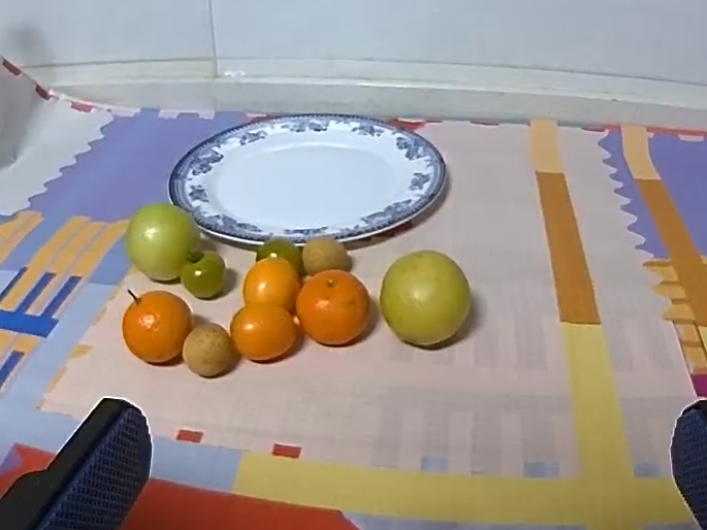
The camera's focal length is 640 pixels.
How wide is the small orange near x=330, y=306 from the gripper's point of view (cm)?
4.0 cm

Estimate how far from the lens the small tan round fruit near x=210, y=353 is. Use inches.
12.5 in

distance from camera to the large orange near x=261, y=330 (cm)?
32.6 cm

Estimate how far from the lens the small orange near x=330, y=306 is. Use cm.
33.7 cm

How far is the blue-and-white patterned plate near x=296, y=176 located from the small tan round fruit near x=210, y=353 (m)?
0.226 m

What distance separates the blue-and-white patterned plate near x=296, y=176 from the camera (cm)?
51.7 cm

